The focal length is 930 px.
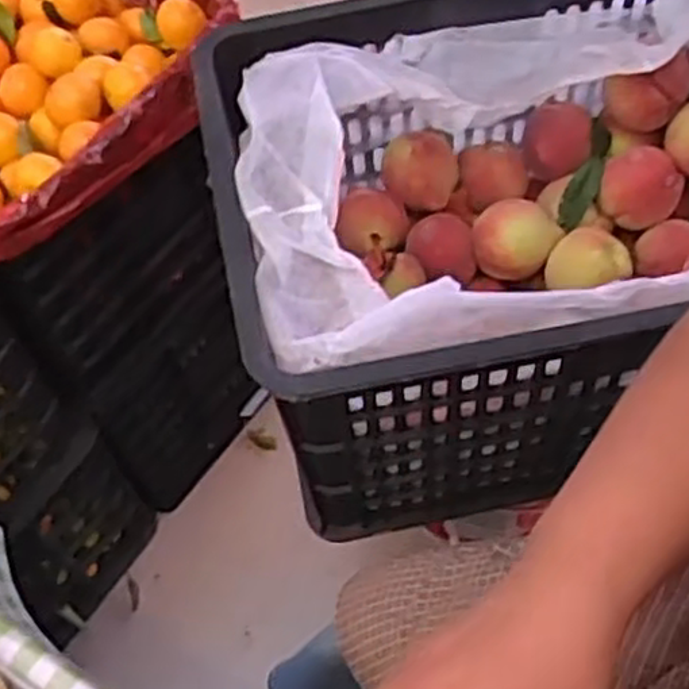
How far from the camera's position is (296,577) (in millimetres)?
1101

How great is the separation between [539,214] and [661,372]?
425 millimetres

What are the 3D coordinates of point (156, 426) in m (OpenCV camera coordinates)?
(-0.211, 0.093, 1.054)

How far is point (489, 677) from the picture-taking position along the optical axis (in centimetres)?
32.1

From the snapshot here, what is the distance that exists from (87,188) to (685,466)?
57.0 centimetres

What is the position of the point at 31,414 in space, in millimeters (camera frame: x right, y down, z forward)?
(-292, 66, 882)

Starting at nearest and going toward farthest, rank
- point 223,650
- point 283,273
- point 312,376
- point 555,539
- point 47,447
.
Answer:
1. point 555,539
2. point 312,376
3. point 283,273
4. point 47,447
5. point 223,650

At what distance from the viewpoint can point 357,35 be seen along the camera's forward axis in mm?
745

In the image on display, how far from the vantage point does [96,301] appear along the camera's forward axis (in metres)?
0.896

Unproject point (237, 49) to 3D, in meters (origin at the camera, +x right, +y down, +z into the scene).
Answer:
(-0.080, -0.222, 0.718)

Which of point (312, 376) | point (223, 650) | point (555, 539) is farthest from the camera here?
point (223, 650)

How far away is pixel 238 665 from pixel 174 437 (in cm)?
27.1

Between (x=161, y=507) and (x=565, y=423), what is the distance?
0.609m

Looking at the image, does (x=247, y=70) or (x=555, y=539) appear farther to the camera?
(x=247, y=70)

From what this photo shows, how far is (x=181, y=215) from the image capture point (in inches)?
37.25

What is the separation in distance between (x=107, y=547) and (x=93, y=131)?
19.51 inches

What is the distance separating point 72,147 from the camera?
81.4 centimetres

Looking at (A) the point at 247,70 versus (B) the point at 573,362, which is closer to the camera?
(B) the point at 573,362

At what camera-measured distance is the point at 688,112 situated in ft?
2.521

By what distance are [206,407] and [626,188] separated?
55.5 centimetres

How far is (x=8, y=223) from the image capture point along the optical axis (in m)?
0.749

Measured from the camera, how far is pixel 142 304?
0.953 m

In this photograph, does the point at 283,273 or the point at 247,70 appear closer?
the point at 283,273
